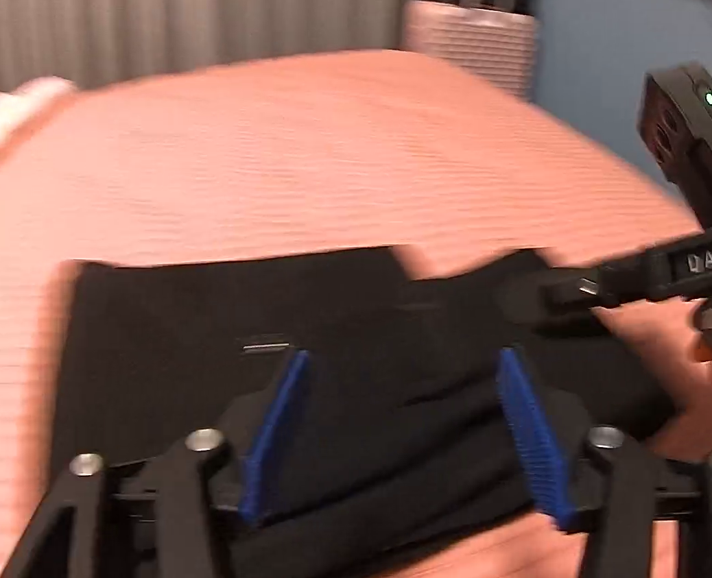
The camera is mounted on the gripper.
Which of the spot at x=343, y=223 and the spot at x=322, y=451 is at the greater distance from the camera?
spot at x=343, y=223
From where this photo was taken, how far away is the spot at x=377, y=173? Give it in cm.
44.6
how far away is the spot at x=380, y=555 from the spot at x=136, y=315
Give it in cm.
22.3
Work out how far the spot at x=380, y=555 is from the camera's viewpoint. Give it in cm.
16.9
